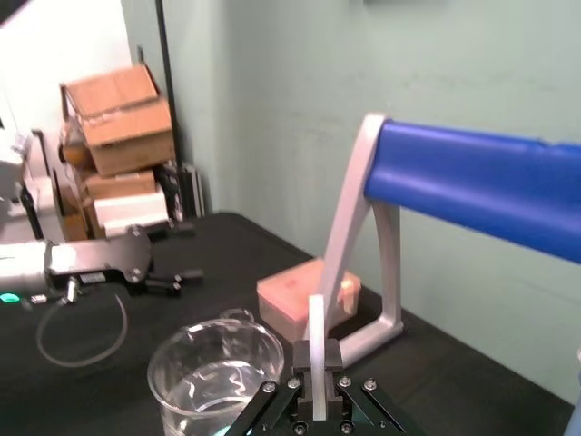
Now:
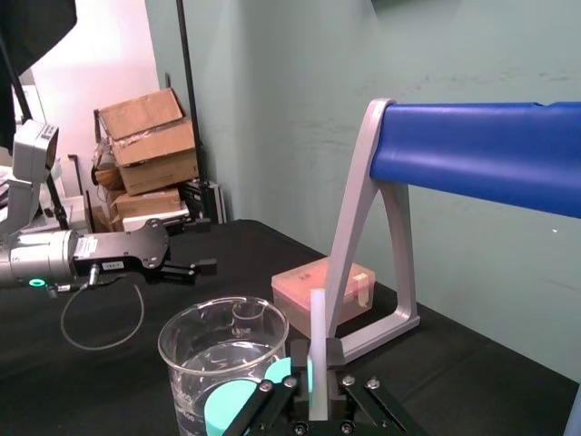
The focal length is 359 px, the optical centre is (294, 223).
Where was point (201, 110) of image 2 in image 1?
[178, 89]
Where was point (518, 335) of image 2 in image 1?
[491, 331]
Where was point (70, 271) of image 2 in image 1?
[46, 284]
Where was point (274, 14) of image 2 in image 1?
out of view
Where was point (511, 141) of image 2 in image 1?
[511, 177]
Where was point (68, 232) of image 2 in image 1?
[44, 244]
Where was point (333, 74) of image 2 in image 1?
[318, 63]
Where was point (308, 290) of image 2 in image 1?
[295, 298]
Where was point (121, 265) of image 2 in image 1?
[101, 277]
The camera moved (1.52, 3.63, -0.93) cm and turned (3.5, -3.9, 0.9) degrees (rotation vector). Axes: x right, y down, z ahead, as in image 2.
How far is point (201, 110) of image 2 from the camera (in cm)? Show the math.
Match in image 1: (178, 89)
Lens distortion: small
Without the rotation = (178, 89) rotated by (-3.5, 3.9, -0.9) degrees = (205, 117)
Disparity in y = 117 - 110 = 7 px, too small to triangulate
Estimated depth ≈ 177.7 cm
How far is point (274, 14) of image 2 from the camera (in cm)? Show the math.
Match in image 1: out of view, so can't triangulate
Estimated depth ≈ 108.7 cm
